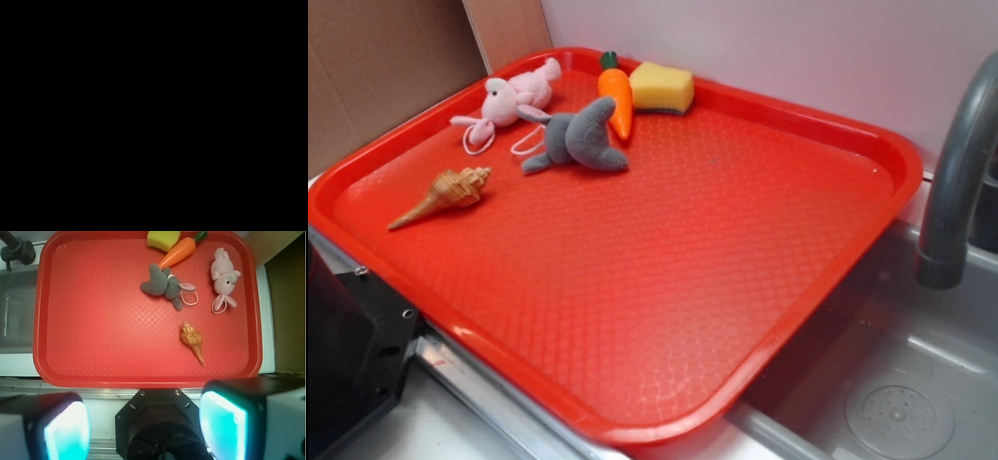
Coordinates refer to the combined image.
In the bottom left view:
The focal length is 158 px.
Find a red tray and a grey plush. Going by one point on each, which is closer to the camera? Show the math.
Red tray: at (95, 355), depth ~ 28.5 cm
Grey plush: at (162, 284), depth ~ 25.8 cm
Comparison: 25.8 < 28.5
Closer to the camera: grey plush
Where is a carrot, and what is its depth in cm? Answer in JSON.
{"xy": [178, 252], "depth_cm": 27.8}
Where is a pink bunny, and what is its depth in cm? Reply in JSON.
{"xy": [223, 277], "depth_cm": 26.2}
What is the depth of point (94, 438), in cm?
27.8
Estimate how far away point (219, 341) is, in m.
0.289
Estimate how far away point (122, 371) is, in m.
0.284
